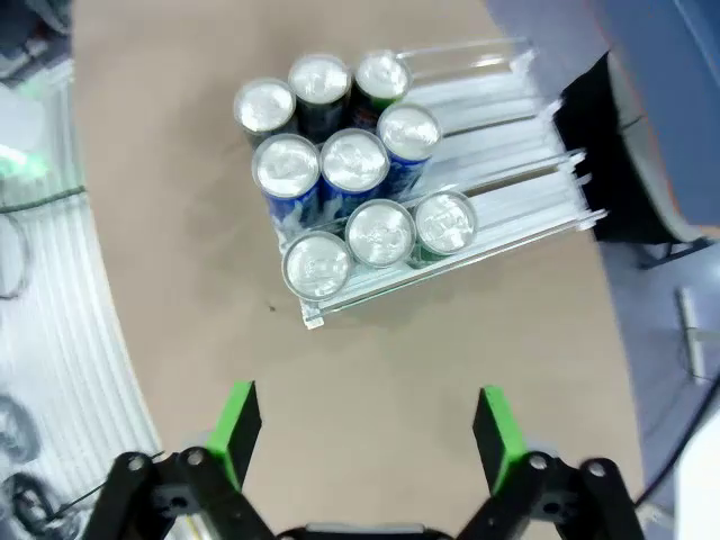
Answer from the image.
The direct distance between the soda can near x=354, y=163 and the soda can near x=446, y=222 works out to 3.3 inches.
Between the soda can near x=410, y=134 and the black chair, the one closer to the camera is the soda can.
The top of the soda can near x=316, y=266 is 5.6 inches above the work surface.
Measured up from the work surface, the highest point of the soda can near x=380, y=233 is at 5.5 inches.
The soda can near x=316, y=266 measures 2.0 inches across.
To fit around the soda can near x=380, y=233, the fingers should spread 2.1 inches.
